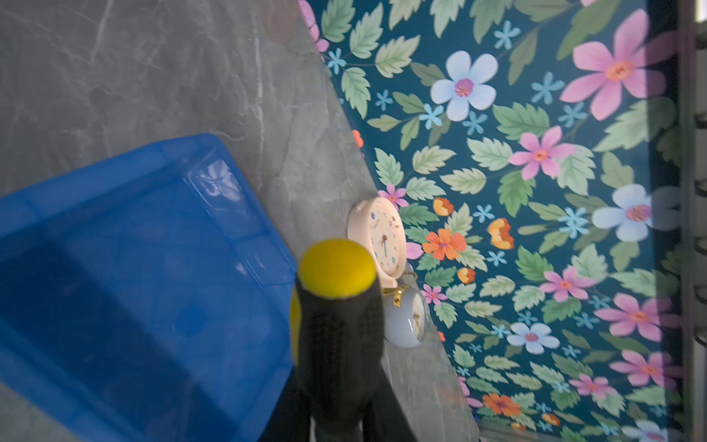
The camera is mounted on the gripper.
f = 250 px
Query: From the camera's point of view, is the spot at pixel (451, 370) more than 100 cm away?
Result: No
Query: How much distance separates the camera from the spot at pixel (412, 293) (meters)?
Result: 0.387 m
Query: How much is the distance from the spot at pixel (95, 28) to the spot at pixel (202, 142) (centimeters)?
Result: 11.8 cm
